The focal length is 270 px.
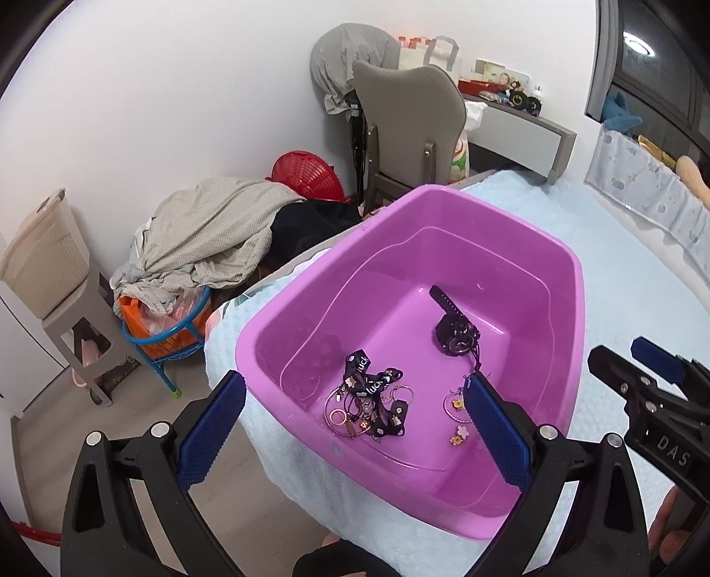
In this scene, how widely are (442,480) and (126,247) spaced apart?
1249 millimetres

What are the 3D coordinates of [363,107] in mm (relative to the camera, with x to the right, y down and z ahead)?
(30, -715, 849)

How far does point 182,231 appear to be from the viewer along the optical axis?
0.727m

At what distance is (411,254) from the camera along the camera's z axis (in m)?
0.397

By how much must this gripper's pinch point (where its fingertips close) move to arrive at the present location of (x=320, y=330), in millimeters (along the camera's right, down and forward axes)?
(-36, 0, 146)

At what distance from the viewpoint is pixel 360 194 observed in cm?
129.6

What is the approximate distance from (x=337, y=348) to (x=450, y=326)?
6.35 inches

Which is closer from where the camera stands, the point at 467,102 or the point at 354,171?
the point at 467,102

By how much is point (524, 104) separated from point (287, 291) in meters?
1.157

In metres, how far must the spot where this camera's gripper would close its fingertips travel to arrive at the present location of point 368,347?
0.265

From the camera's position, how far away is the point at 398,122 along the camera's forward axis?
782mm

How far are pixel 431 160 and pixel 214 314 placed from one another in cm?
77.9

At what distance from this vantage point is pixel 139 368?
848 mm

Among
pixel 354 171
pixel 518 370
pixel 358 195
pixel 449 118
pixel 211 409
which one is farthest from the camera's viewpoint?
pixel 354 171

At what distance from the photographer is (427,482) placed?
0.268 meters

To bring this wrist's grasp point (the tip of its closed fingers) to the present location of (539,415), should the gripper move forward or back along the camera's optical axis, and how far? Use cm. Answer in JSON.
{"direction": "forward", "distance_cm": 4.8}

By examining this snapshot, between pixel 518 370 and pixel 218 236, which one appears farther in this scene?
pixel 218 236

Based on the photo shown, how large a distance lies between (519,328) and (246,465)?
2.737 feet

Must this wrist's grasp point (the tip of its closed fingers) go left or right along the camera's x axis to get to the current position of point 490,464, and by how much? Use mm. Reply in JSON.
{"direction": "right", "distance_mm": 135}

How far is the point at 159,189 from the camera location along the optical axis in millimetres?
798

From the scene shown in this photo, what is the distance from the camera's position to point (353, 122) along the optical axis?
1.014 metres

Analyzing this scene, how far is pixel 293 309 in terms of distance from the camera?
222mm

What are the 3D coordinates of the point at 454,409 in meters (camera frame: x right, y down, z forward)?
(0.134, 0.152, 0.330)

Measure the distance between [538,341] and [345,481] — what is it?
292 mm

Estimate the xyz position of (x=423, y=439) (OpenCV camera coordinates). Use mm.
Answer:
(86, 182, 305)

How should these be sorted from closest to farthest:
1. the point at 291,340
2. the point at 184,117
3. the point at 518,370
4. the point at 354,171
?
the point at 291,340 < the point at 518,370 < the point at 184,117 < the point at 354,171
